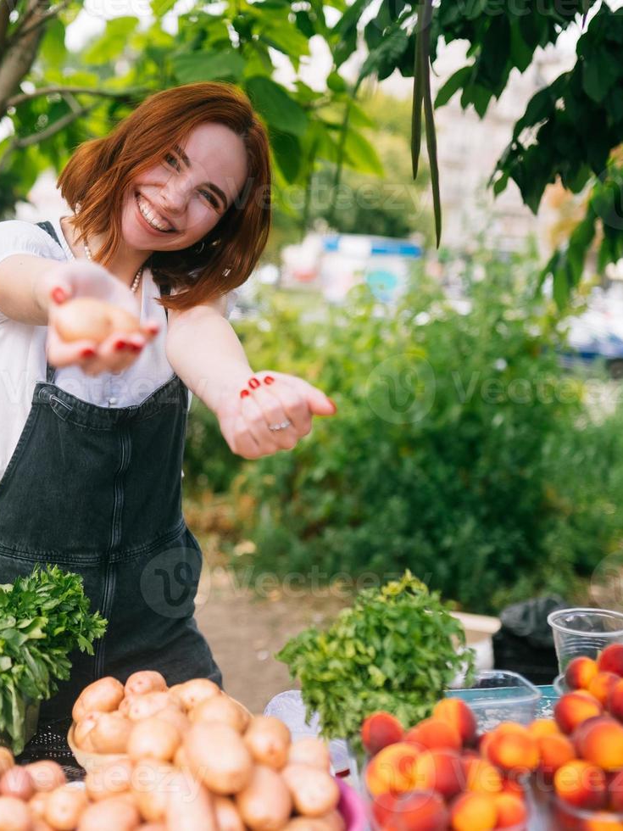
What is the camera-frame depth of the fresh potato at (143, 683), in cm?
140.3
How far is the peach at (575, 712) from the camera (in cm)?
115.9
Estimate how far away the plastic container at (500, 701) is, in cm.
141.7
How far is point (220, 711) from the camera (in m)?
1.21
